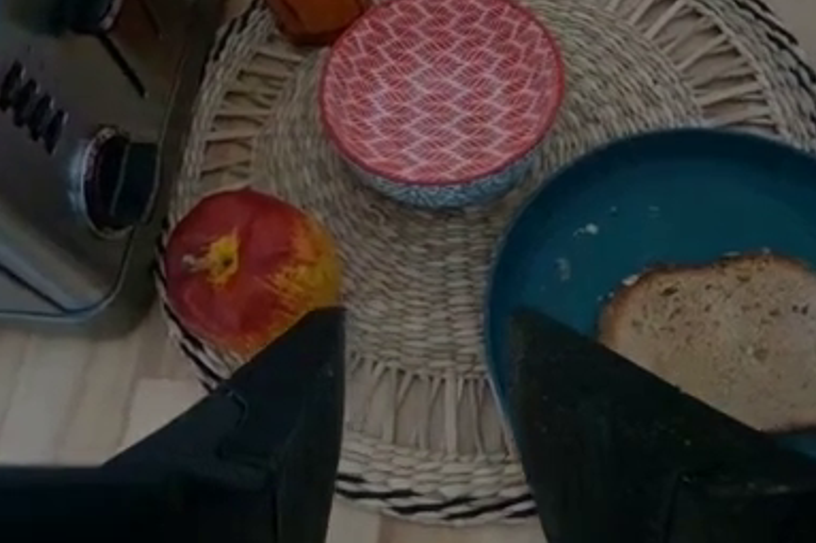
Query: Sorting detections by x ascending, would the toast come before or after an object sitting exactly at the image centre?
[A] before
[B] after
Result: B
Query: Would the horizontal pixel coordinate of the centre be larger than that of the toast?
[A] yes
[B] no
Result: B
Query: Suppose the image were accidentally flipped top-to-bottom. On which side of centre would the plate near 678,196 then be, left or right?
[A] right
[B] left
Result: A
